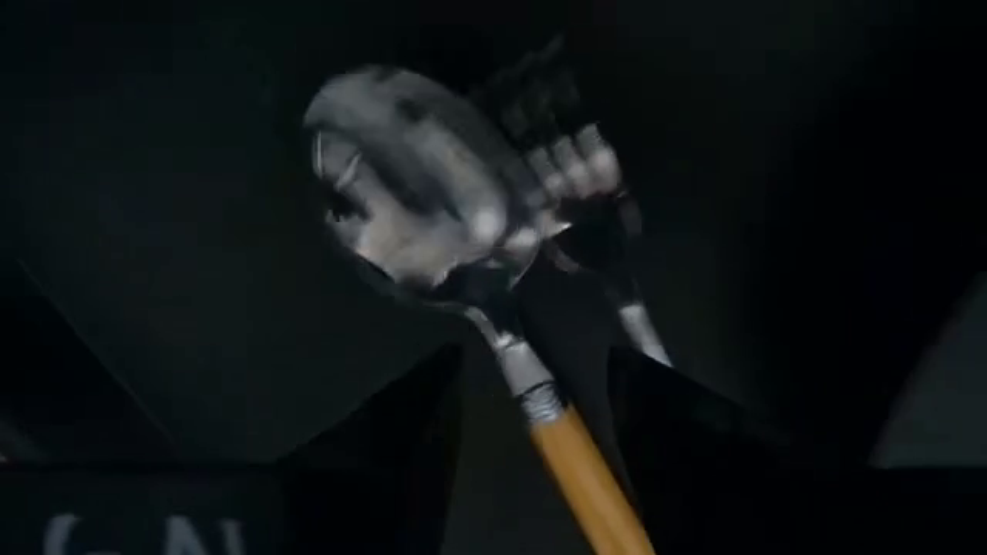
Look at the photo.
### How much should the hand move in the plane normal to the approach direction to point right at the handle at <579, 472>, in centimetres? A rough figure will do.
1 centimetre to the right and 4 centimetres down in the gripper's own frame.

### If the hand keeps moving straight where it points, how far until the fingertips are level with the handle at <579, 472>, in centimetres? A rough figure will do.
Around 2 centimetres to go.

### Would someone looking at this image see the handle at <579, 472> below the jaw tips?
Yes.

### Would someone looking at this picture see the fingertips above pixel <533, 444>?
Yes.

